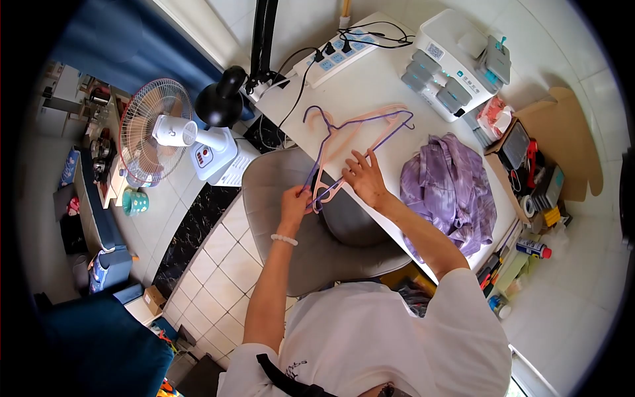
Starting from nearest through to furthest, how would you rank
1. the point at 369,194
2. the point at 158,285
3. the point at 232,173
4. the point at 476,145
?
the point at 369,194 → the point at 476,145 → the point at 232,173 → the point at 158,285

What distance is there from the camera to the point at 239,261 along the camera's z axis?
4.380 feet

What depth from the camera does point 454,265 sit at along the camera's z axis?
0.309 meters

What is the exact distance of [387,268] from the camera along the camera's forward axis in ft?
2.250

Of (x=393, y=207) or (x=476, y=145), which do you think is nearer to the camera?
(x=393, y=207)

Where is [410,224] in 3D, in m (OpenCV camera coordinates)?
(0.169, 0.051, 0.389)

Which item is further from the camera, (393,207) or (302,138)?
(302,138)

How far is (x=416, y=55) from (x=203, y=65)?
0.811 metres

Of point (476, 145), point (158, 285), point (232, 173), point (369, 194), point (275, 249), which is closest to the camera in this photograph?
point (275, 249)

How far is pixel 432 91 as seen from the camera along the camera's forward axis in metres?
0.442

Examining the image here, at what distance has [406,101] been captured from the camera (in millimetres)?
504

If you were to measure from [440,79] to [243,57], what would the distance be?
55.5cm

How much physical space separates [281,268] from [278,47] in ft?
2.219

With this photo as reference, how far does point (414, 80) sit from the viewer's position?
0.419 m

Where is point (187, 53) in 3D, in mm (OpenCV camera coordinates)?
(-555, -578, 494)

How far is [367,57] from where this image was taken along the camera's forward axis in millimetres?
504

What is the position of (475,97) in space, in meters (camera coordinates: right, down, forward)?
(0.337, -0.232, 0.323)

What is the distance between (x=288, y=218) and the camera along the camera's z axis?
16.97 inches

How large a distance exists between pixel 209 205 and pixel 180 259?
61.0 cm

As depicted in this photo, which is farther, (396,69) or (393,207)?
(396,69)

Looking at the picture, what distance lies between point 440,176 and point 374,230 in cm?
47.5

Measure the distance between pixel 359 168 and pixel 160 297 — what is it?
7.479 feet

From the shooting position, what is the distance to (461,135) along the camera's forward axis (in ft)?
1.636
